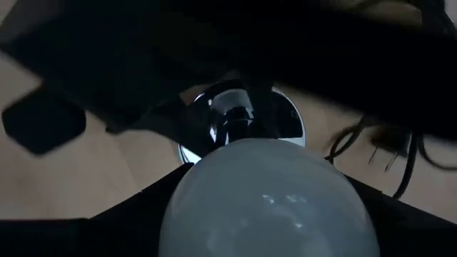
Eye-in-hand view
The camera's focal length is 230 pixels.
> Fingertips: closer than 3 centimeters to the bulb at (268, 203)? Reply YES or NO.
NO
